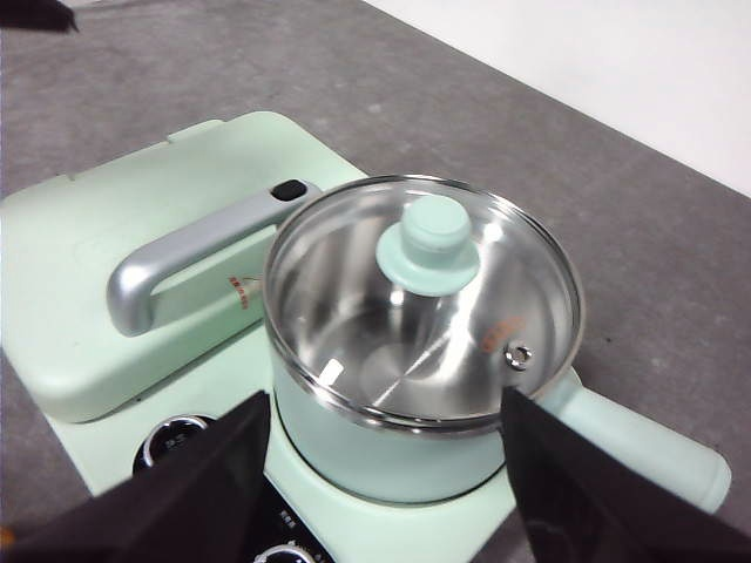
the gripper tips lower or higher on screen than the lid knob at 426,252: Lower.
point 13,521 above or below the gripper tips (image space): Below.
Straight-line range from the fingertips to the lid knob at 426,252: 0.115 metres.
